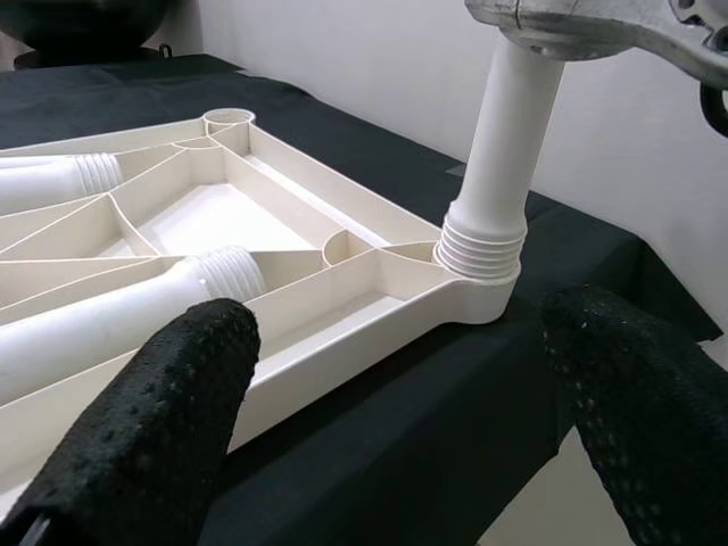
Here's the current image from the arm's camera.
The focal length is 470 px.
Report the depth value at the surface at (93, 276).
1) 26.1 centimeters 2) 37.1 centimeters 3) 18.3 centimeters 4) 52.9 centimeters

1)

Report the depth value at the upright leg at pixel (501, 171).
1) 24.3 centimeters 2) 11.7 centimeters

1)

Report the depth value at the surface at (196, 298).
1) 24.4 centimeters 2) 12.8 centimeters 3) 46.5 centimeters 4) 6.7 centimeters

1)

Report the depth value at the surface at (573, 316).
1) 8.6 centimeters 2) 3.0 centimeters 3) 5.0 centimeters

1)

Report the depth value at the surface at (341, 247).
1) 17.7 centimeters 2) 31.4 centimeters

2)

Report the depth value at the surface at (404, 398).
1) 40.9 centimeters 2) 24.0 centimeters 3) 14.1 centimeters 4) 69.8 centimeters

2)

